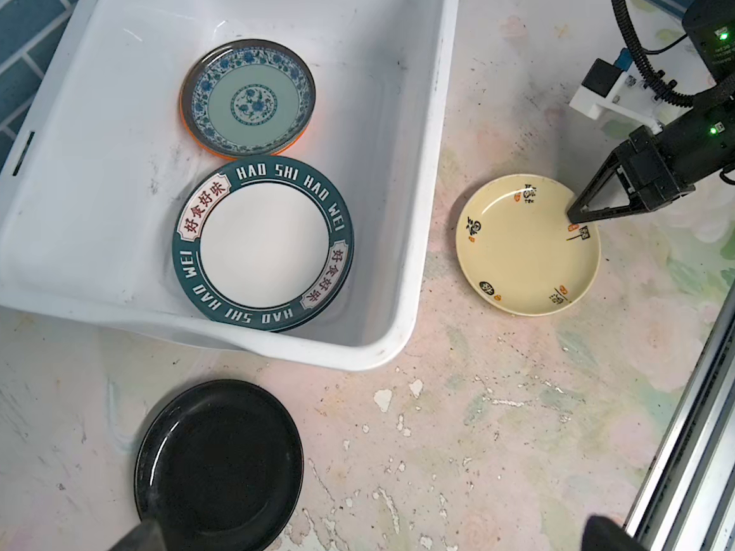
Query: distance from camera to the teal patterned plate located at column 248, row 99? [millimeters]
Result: Estimated at 491 millimeters.
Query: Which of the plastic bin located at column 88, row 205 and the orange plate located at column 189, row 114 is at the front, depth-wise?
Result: Pretty sure it's the plastic bin.
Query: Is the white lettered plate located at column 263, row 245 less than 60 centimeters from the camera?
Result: yes
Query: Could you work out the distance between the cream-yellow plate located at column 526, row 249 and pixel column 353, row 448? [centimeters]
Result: Best guess: 27.0 centimeters.
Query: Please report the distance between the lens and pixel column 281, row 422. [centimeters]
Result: I'd estimate 39.6 centimeters.
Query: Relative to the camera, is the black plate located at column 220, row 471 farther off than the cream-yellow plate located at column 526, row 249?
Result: no
